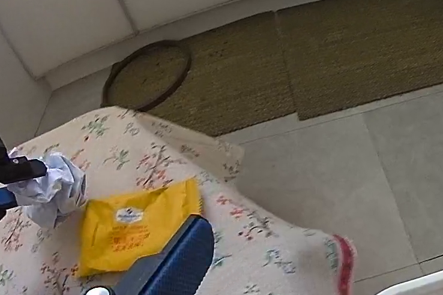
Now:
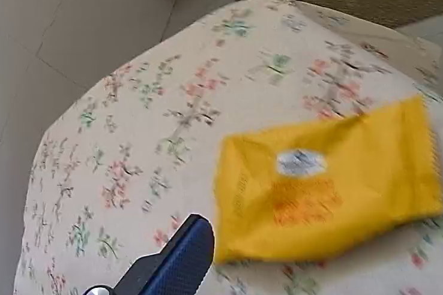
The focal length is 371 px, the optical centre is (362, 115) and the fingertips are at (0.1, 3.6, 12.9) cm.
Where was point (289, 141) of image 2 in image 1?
[123, 203]
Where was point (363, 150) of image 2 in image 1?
[163, 207]
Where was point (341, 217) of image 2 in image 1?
[148, 244]
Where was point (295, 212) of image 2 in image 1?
[124, 243]
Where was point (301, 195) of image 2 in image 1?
[127, 233]
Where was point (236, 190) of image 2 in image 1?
[92, 232]
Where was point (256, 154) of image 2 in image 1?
[105, 210]
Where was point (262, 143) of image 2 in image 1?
[108, 203]
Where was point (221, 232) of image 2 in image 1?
[83, 257]
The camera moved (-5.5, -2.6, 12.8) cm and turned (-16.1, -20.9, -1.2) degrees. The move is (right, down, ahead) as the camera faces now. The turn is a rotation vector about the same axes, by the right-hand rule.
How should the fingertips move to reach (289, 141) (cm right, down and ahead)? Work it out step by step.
Same point in image 1: (123, 203)
Lens distortion: too large to triangulate
Depth by eye ≈ 19.3 cm
Right of the camera = (x − centre x) × depth / focal length = (289 − 362) × 19.3 / 371 = -3.8 cm
Down from the camera = (y − centre y) × depth / focal length = (141 − 115) × 19.3 / 371 = 1.4 cm
Offset = (right, down, depth) − fingertips = (-3.8, 1.4, 19.3) − (0.1, 3.6, 12.9) = (-3.9, -2.2, 6.4) cm
Is that point where the fingertips would close? no
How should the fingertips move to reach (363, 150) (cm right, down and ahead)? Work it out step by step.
Same point in image 1: (163, 207)
Lens distortion: too large to triangulate
Depth by eye ≈ 18.2 cm
Right of the camera = (x − centre x) × depth / focal length = (363 − 362) × 18.2 / 371 = 0.0 cm
Down from the camera = (y − centre y) × depth / focal length = (150 − 115) × 18.2 / 371 = 1.7 cm
Offset = (right, down, depth) − fingertips = (0.0, 1.7, 18.2) − (0.1, 3.6, 12.9) = (-0.1, -1.9, 5.3) cm
Is that point where the fingertips would close? no
